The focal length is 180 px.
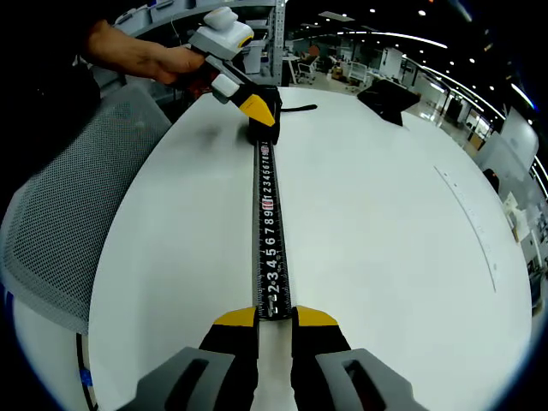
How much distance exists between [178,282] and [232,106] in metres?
0.393

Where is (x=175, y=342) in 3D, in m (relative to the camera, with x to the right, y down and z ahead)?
(-0.078, 0.098, 0.101)

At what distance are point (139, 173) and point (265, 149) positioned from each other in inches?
7.60

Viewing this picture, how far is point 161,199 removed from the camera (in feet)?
0.601

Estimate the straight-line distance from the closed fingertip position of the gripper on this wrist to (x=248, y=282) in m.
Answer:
0.029

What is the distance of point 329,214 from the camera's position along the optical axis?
0.181 meters

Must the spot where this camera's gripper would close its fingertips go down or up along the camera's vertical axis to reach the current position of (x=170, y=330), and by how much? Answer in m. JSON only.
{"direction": "down", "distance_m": 0.028}

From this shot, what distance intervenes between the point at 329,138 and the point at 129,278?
1.109ft

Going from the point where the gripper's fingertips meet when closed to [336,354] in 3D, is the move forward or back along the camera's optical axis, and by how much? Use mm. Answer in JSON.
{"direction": "back", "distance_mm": 73}

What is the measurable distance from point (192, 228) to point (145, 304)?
0.287 feet

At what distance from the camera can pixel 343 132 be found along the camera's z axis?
0.301m

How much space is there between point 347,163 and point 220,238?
0.197 meters

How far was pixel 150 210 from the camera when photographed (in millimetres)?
174

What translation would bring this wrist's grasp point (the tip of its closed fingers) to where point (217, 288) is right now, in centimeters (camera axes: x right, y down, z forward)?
(-5.1, -0.5, 0.6)

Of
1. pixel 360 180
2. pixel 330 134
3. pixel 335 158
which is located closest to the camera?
pixel 360 180

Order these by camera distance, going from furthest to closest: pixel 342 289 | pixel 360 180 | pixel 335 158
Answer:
pixel 335 158
pixel 360 180
pixel 342 289

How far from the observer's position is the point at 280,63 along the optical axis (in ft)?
2.253

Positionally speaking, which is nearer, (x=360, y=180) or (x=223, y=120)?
(x=360, y=180)

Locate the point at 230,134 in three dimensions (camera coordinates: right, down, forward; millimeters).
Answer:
(-74, -137, 271)

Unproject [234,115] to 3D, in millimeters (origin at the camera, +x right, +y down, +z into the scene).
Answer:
(-86, -213, 327)

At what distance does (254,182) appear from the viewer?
19.7 centimetres

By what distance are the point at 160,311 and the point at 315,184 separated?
0.674 feet

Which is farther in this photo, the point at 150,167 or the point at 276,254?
the point at 150,167

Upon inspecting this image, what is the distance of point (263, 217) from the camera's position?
160 mm

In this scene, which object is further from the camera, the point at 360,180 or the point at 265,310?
the point at 360,180

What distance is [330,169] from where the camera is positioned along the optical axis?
22.6 centimetres

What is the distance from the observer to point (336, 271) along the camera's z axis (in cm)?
14.6
